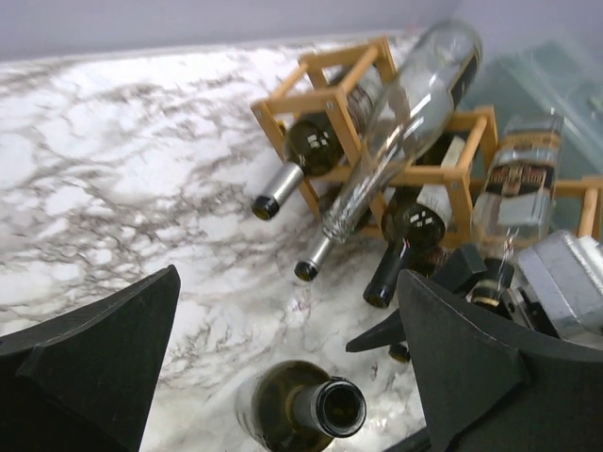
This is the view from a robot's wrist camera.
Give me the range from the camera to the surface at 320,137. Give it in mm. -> 425 millimeters.
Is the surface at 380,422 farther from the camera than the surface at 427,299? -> Yes
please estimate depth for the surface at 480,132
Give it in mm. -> Approximately 412 millimeters.
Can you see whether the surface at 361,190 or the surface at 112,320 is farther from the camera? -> the surface at 361,190
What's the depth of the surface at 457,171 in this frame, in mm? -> About 373 millimeters.
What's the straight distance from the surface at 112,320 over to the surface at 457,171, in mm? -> 354 millimeters
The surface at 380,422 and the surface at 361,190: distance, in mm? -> My estimate is 318 millimeters.
